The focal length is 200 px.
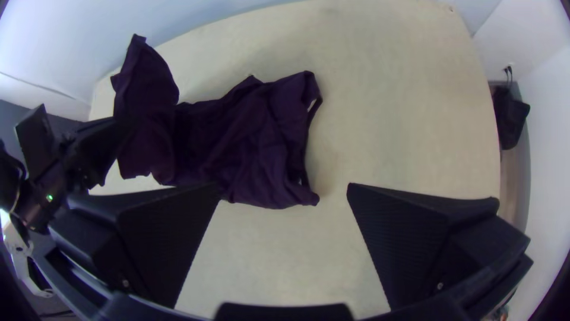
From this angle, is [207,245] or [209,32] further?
[209,32]

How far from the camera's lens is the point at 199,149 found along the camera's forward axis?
12.81 inches

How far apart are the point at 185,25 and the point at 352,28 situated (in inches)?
16.25

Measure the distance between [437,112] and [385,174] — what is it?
5.47 inches

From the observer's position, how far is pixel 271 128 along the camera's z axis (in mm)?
296

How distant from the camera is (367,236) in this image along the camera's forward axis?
0.08 m

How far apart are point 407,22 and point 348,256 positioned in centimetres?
43.0

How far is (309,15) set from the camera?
343 millimetres

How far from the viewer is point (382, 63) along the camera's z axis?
29.9cm

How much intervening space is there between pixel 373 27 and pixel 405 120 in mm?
180

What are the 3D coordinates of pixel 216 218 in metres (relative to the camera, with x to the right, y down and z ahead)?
(-0.125, 0.148, 0.333)

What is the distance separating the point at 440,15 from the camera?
275mm

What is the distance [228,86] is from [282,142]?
0.16 metres

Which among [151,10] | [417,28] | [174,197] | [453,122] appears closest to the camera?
[174,197]

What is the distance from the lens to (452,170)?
247mm

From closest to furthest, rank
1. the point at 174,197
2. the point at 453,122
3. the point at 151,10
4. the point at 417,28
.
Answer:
the point at 174,197 → the point at 453,122 → the point at 417,28 → the point at 151,10

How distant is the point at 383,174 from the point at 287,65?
0.786 ft

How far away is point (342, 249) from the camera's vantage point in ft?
0.91

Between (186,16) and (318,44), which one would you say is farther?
(186,16)

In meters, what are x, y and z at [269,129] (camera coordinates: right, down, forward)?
(-0.023, -0.010, 0.296)

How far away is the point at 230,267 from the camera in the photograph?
315mm

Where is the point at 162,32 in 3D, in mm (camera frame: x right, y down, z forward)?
(-338, -285, 436)

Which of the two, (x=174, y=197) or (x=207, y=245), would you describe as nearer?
(x=174, y=197)
